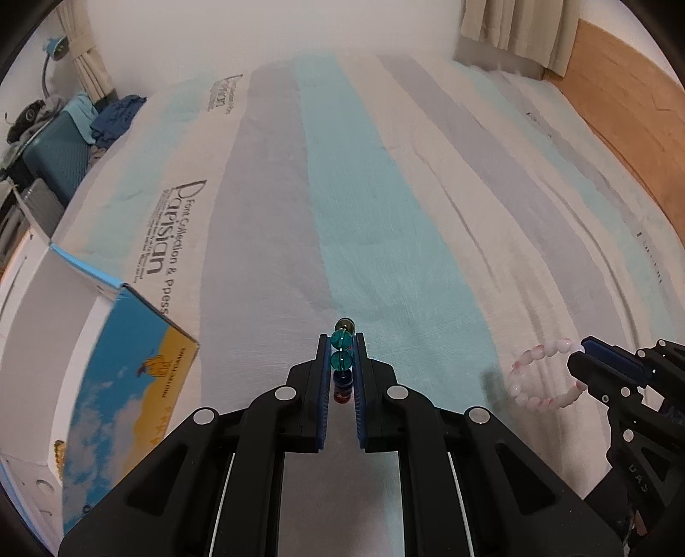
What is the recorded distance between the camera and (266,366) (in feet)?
0.754

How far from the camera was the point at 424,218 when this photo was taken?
1.086ft

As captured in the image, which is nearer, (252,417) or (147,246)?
(252,417)

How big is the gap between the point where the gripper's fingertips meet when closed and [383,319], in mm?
132

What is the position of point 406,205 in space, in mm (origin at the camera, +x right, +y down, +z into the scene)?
(91, -104, 345)

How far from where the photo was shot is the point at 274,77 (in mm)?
627

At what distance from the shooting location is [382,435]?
0.067 meters

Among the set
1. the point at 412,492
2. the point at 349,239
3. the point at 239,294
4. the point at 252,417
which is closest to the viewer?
the point at 412,492

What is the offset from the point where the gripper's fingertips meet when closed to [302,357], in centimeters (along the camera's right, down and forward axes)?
(-3.5, 3.5, 10.5)

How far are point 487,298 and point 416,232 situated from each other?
4.71 inches

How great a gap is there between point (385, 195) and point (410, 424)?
337 millimetres

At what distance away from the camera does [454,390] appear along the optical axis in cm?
21.5

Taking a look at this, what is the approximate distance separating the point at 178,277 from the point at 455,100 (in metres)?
0.803

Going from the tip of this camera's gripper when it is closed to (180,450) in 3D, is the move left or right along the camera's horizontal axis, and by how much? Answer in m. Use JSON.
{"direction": "left", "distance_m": 0.045}

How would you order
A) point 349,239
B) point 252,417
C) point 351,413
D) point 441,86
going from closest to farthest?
point 252,417 → point 351,413 → point 349,239 → point 441,86

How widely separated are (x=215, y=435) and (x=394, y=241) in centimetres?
28.3

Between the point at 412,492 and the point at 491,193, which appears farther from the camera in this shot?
the point at 491,193

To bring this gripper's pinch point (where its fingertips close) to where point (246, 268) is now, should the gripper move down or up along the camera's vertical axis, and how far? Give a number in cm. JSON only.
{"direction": "up", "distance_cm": 5.0}

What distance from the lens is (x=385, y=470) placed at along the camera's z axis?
18.3 centimetres

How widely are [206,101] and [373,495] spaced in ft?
3.104

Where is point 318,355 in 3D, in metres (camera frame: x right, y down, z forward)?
(-0.009, 0.031, 0.107)

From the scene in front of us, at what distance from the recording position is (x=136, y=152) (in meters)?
0.495

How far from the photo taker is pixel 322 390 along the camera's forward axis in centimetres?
8.5

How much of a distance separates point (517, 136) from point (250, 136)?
26.06 inches

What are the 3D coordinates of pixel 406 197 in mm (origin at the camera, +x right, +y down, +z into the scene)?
(95, -120, 355)

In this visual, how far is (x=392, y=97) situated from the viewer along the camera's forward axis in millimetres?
559
